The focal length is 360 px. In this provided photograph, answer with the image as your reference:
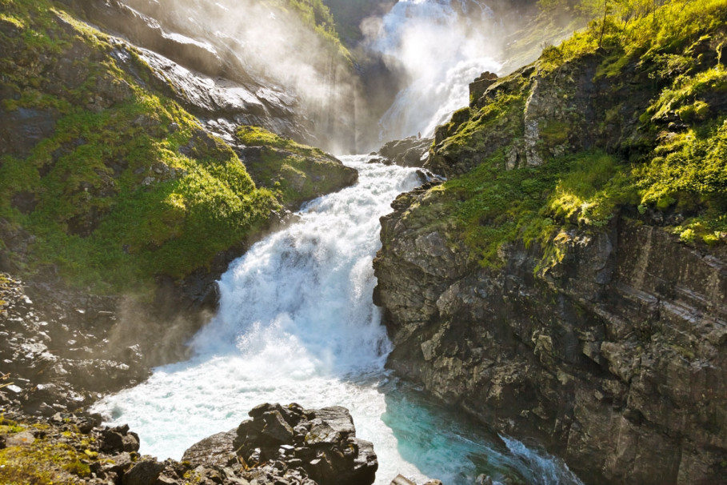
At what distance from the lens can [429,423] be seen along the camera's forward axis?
1612 cm

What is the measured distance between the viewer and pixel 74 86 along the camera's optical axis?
27438mm

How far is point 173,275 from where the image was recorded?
24.3m

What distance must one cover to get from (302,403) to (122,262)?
15335mm

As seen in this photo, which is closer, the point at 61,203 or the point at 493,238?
the point at 493,238

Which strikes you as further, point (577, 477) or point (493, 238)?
point (493, 238)

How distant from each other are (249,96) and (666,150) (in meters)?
45.0

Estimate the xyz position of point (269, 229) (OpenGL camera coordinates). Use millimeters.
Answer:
(-7880, 1111, -30422)

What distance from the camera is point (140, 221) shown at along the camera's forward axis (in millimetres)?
24922

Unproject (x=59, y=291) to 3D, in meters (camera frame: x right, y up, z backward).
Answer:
(-17.10, -2.77, -20.33)

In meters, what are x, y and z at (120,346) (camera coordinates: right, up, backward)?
(-13.67, -5.87, -20.31)

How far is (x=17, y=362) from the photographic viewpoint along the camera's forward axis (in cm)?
1636

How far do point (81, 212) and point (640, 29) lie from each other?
33968 millimetres

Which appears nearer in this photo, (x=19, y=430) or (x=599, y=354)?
(x=19, y=430)

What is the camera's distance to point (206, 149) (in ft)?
105

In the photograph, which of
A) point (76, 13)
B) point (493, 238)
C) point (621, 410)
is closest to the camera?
point (621, 410)

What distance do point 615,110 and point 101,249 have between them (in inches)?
1199

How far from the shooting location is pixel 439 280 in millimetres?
18609

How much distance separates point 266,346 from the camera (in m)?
22.7

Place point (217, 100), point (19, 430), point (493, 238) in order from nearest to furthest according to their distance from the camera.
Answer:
1. point (19, 430)
2. point (493, 238)
3. point (217, 100)

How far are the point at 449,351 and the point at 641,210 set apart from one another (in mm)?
9537

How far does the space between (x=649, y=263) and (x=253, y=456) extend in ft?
48.6

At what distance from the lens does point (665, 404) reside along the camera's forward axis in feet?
35.5
